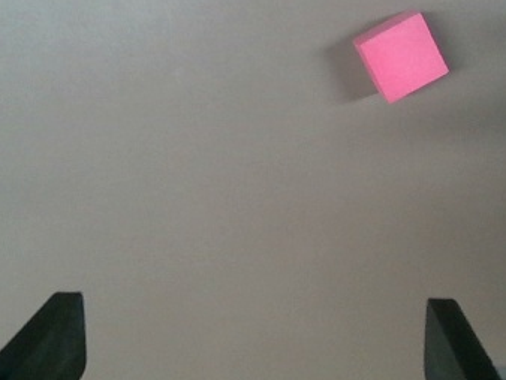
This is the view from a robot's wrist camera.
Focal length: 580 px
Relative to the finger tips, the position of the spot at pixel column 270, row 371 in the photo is lower.
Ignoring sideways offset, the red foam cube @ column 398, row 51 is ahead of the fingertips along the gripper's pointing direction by 348 millimetres.
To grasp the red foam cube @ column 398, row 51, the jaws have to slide right.
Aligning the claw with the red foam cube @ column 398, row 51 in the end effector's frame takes 102 millimetres to the right and 84 millimetres up.
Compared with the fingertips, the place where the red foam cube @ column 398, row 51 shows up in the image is higher.
